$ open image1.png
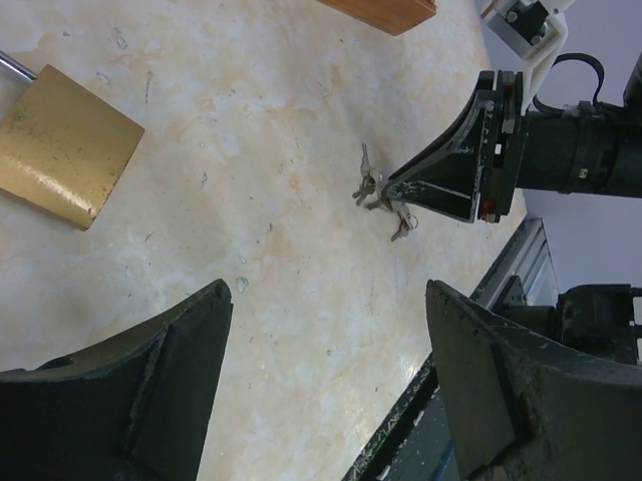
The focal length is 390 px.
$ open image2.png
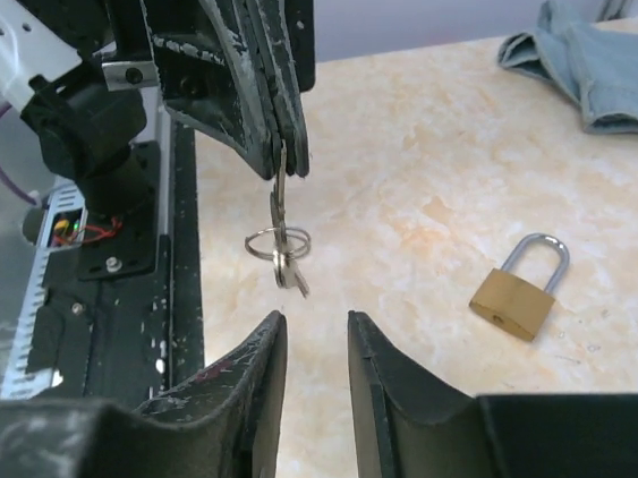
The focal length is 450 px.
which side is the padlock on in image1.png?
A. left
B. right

A. left

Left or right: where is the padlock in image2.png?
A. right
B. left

A. right

